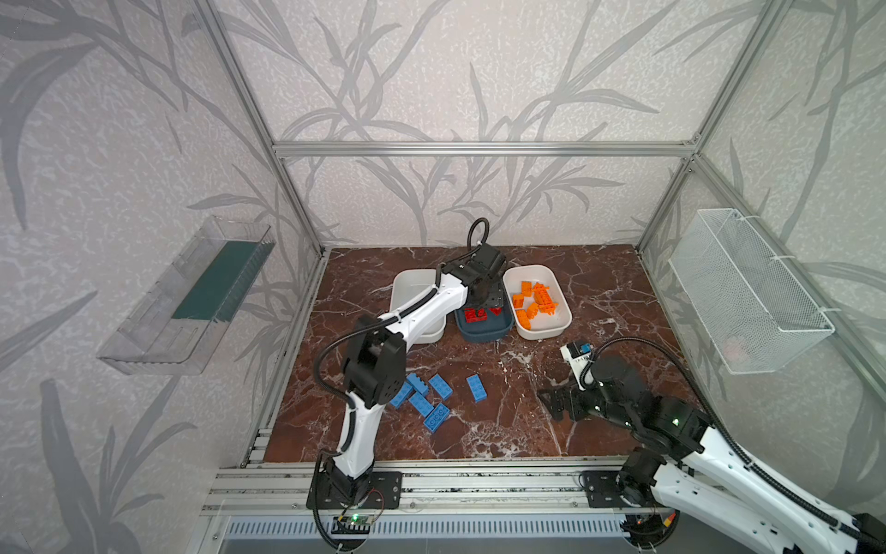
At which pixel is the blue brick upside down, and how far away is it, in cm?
(434, 419), 83.5 cm
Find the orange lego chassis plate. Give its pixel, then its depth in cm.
(543, 298), 103.5 cm
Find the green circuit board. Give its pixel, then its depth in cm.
(355, 523), 72.0 cm
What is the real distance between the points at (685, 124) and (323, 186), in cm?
106.6
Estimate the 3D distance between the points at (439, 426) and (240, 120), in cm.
91.1
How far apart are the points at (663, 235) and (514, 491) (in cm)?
92.9
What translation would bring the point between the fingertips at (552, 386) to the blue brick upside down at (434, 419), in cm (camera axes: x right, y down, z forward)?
-26.7, 10.8, 8.3
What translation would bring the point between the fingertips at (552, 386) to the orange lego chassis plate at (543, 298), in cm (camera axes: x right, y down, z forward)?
4.5, -17.6, 28.4
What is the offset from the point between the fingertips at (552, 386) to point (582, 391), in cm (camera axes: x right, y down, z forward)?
3.4, -2.1, -9.6
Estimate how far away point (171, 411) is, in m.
0.662
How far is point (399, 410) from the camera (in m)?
0.864
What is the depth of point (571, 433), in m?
0.829
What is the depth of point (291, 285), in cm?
111.7
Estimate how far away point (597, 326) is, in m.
1.032
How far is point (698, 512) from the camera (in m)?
0.570
